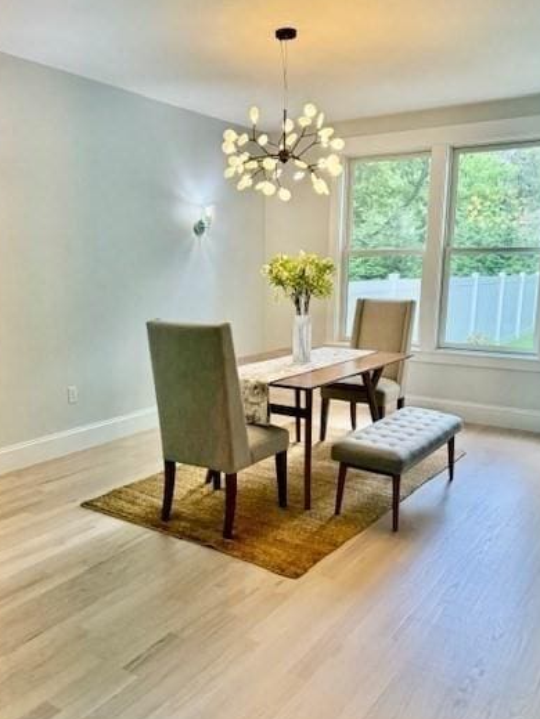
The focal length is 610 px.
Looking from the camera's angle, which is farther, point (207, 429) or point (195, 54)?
point (195, 54)

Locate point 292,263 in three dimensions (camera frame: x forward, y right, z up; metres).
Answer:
(3.66, 0.13, 0.57)

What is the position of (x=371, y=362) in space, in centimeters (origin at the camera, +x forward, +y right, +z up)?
(399, 66, -2)

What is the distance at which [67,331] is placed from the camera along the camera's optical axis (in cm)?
420

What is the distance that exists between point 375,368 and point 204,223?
7.39ft

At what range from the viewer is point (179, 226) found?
5.08 meters

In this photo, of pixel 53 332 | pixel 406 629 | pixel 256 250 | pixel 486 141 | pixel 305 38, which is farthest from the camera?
pixel 256 250

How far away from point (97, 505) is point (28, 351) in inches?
48.4

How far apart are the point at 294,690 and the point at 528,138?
4448mm

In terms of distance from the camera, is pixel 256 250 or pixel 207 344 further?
pixel 256 250

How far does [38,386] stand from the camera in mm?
4022

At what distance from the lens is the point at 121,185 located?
450 cm

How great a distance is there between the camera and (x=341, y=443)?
3268 mm

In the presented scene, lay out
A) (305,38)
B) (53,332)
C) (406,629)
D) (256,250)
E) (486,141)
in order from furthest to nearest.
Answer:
(256,250) → (486,141) → (53,332) → (305,38) → (406,629)

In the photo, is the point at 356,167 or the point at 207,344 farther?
the point at 356,167

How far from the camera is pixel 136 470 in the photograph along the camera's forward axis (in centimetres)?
393

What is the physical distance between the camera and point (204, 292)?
544 cm

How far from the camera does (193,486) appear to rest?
3624 millimetres

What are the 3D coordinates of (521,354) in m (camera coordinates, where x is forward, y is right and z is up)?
(5.09, 2.05, 0.04)

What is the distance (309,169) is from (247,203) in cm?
248

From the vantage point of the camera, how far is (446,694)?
74.9 inches

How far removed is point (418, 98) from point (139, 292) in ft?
8.57

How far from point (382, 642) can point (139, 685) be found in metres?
0.86
